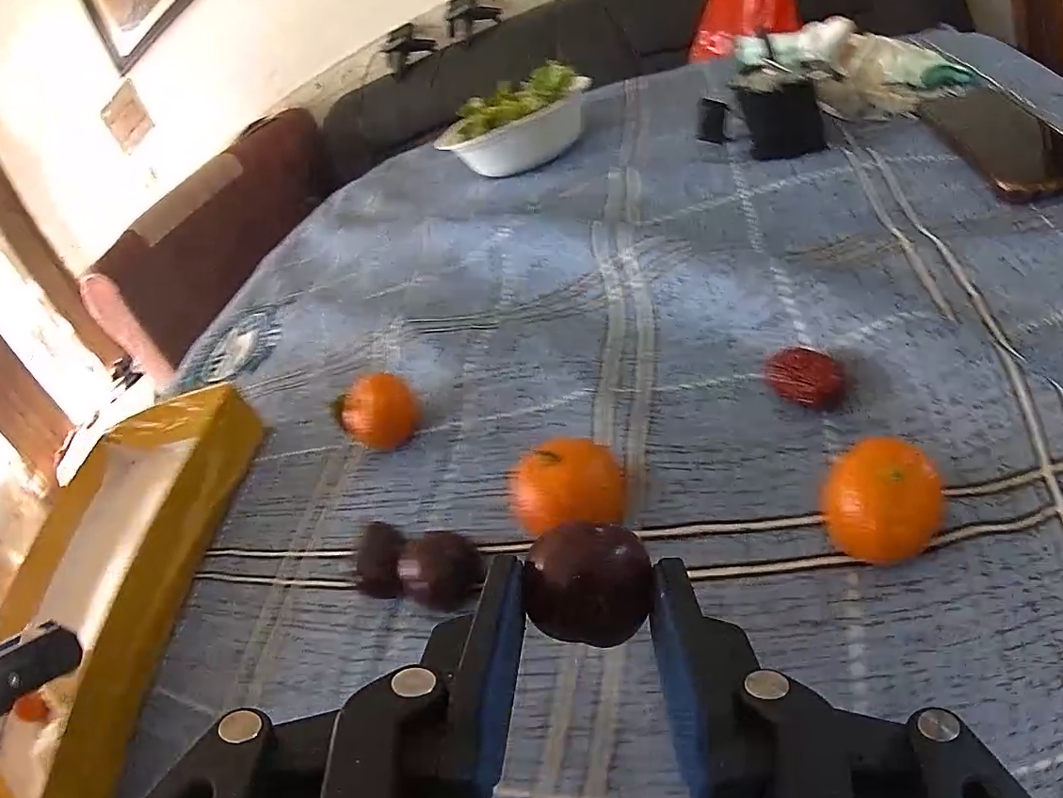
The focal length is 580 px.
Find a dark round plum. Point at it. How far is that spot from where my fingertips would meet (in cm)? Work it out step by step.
Where the fingertips would meet: pixel (585, 582), depth: about 12.9 cm
Dark round plum: pixel (587, 586), depth: about 11.0 cm
Forward = object depth - fingertip depth = 11.0 - 12.9 = -1.9 cm
Right of the fingertips: about 0.0 cm
Down from the fingertips: about -0.5 cm
Straight-line distance = sqrt(forward^2 + right^2 + down^2) = sqrt((-1.9)^2 + 0.0^2 + (-0.5)^2) = 2.0 cm
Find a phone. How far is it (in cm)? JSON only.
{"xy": [1025, 156], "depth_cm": 22.5}
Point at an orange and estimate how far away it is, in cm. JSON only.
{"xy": [884, 496], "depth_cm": 13.6}
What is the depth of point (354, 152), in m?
1.514
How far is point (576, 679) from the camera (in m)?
0.162
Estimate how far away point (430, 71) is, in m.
1.369
